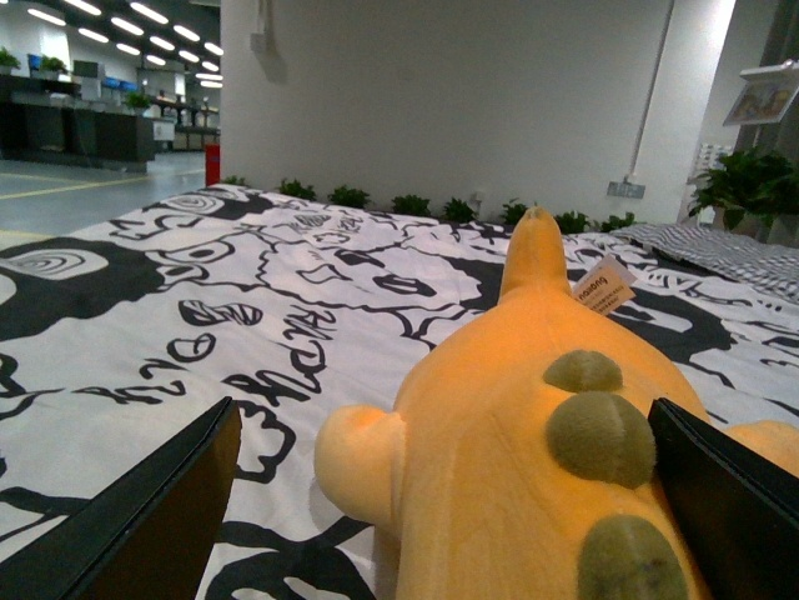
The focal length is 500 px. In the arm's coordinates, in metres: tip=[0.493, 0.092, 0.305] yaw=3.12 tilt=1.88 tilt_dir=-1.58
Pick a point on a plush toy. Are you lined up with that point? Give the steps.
Plush toy: pixel (499, 464)
Going straight down, the gripper lands at: (428, 540)
Error right in the picture ≈ 0.015 m
Error up in the picture ≈ 0.006 m
Picture right, in the arm's axes = (cos(yaw), sin(yaw)) = (cos(3.12), sin(3.12)) = (-1.000, 0.022)
Picture up, in the arm's axes = (-sin(yaw), cos(yaw)) = (-0.022, -1.000)
Move = error right × picture right + error up × picture up = 0.015 × (-1.000, 0.022) + 0.006 × (-0.022, -1.000) = (-0.015, -0.006) m
New position = tip + move = (0.493, 0.092) + (-0.015, -0.006) = (0.478, 0.086) m
Length of the move = √((-0.015)² + (-0.006)²) = 0.016 m
Lined up (within 0.02 m)? 0.016 < 0.02, so yes
